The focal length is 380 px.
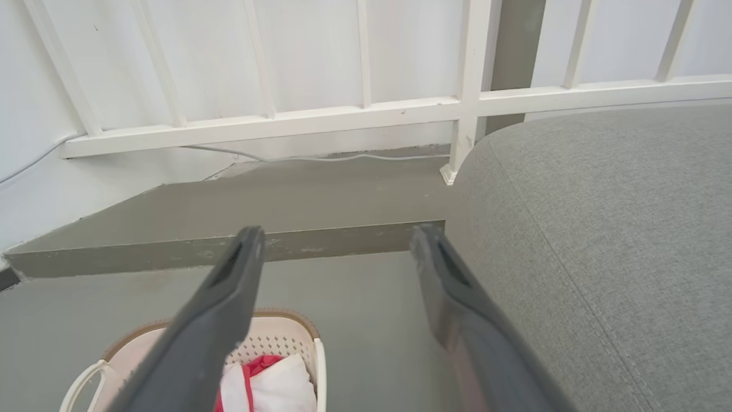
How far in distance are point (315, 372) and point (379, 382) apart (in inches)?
4.33

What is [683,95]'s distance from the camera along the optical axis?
0.83 meters

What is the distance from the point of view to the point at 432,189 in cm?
86.1

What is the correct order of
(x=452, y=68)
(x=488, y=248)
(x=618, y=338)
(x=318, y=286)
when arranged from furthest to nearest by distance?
1. (x=452, y=68)
2. (x=318, y=286)
3. (x=488, y=248)
4. (x=618, y=338)

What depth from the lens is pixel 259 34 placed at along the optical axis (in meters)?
0.69

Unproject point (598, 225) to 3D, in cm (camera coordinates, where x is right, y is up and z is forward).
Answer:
(18.9, -1.6, 32.5)

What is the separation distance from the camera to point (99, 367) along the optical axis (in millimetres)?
431

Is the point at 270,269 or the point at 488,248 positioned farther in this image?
the point at 270,269

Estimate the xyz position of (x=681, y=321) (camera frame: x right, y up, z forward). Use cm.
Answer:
(19.4, -7.1, 24.4)

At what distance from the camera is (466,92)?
30.52 inches

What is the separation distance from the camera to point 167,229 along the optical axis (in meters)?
0.78

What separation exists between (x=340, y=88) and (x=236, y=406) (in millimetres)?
791

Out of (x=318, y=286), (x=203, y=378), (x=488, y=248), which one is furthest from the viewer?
(x=318, y=286)

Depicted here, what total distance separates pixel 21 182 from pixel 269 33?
64.8 centimetres

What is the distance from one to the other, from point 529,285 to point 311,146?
2.740 feet

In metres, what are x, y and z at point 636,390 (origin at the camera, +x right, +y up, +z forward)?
(0.157, -0.108, 0.229)

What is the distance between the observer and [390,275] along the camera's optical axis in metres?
0.74

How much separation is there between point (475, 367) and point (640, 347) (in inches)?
9.14

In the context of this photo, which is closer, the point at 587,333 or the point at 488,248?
the point at 587,333

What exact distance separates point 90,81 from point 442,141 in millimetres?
886

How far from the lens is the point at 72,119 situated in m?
0.74

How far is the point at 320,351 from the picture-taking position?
43.9cm

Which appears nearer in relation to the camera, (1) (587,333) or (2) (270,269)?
(1) (587,333)
